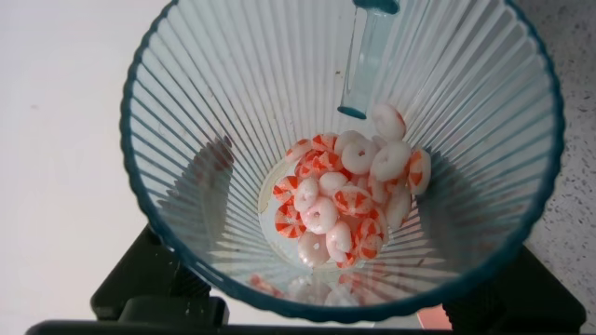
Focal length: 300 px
please estimate depth for the spot at pixel (104, 81)
[meters] Digits only.
0.348
So how far away from us is the spot at pixel (549, 242) in this picture? [meters] Digits only.
0.258
Depth comparison between the spot at pixel (95, 202) and the spot at pixel (567, 162): which is farther?
spot at pixel (95, 202)
Tell me whether the spot at pixel (594, 117) is closer to the camera than the spot at pixel (60, 202). True or false?
True.
Quick one: depth of the spot at pixel (84, 202)? [meters] Digits only.
0.372
